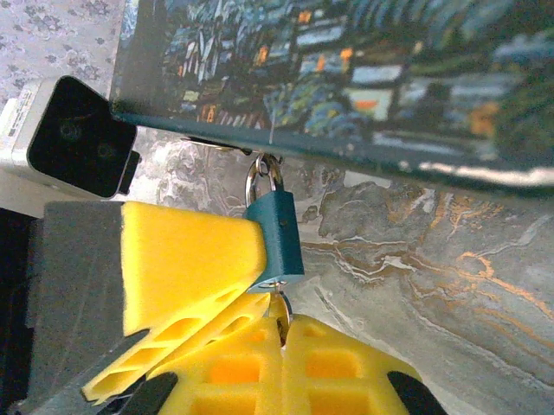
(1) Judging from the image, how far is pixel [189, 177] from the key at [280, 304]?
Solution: 174 millimeters
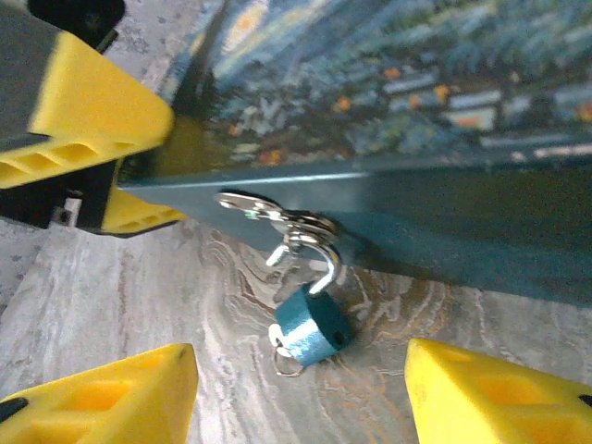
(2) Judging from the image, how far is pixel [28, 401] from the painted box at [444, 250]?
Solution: 90 millimeters
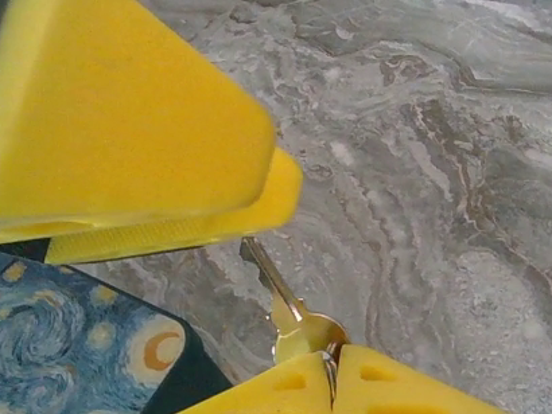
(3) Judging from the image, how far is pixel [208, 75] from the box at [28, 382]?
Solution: 254 millimeters
